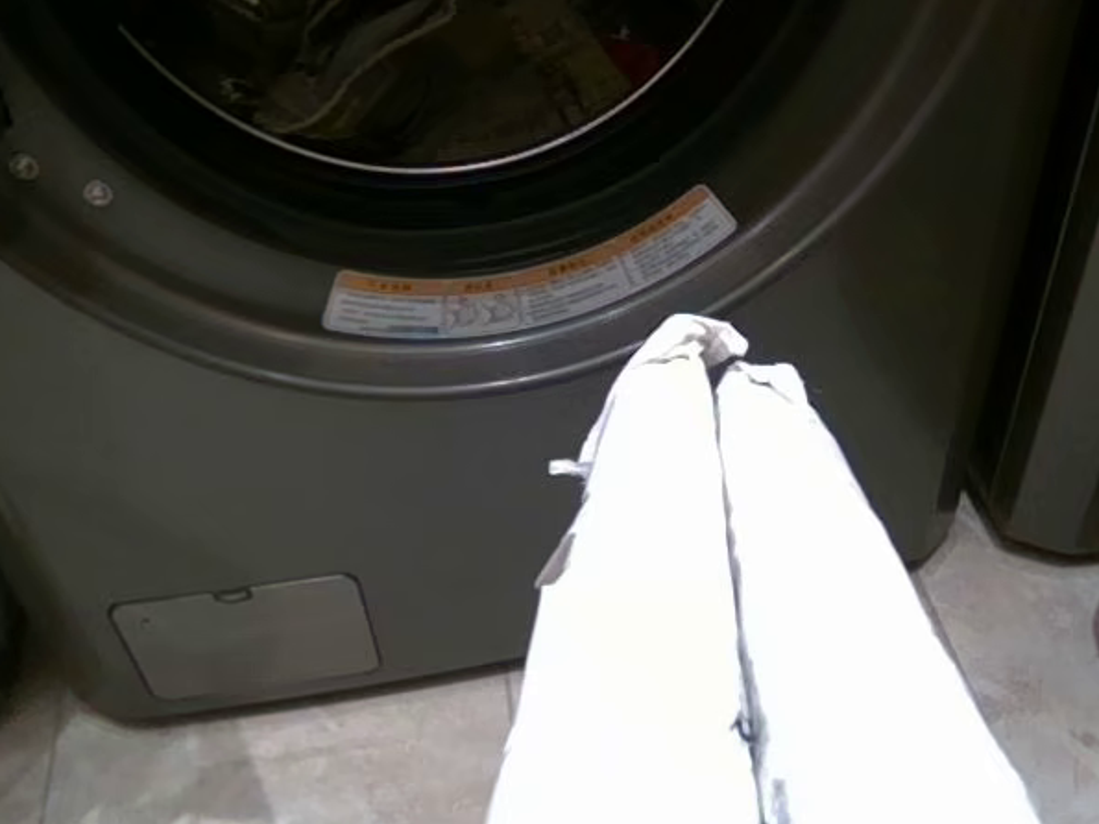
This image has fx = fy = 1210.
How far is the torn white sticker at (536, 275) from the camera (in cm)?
70.7
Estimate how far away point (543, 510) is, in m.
0.789
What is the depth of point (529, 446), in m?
0.751
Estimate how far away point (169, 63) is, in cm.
69.6
